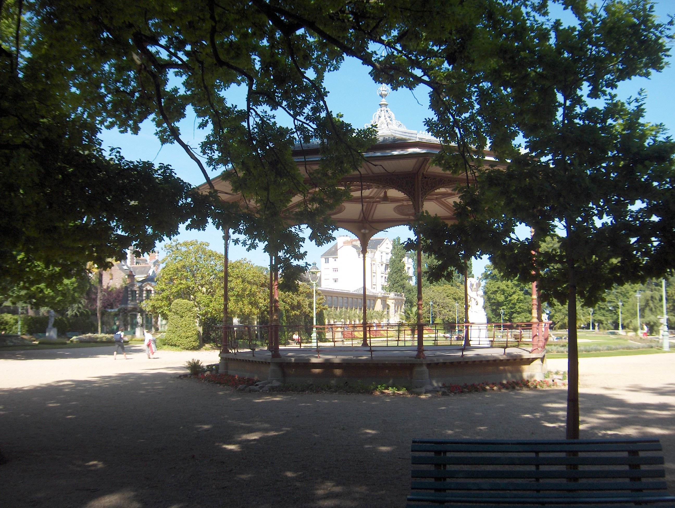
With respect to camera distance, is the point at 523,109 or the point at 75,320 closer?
the point at 523,109

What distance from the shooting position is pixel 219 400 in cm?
1375

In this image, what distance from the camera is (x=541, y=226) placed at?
6219 mm

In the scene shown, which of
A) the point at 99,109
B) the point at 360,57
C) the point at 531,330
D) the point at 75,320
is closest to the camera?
the point at 360,57

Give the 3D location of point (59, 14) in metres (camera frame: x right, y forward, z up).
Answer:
(-4.33, 7.89, 3.74)

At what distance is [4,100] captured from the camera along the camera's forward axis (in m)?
7.18

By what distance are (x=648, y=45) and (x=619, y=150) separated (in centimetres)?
134

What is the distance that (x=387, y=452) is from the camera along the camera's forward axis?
788cm

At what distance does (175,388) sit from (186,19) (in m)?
12.4

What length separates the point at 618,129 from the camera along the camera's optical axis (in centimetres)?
639

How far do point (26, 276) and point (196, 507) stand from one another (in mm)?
7462

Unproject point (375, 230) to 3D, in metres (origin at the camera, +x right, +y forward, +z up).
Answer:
(1.79, 23.92, 1.09)

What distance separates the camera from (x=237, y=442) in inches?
343

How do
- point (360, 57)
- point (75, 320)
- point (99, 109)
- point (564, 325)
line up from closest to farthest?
point (360, 57) < point (99, 109) < point (75, 320) < point (564, 325)

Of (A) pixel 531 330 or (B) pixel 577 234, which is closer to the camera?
(B) pixel 577 234

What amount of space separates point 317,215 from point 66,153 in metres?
4.64

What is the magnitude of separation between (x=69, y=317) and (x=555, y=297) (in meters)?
55.3

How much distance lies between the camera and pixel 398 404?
492 inches

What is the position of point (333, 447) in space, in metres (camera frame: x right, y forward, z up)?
(-0.06, 8.26, -3.16)

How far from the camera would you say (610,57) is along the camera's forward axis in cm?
620

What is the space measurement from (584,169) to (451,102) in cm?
307

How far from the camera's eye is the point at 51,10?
8078 mm

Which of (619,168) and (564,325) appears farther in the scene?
(564,325)
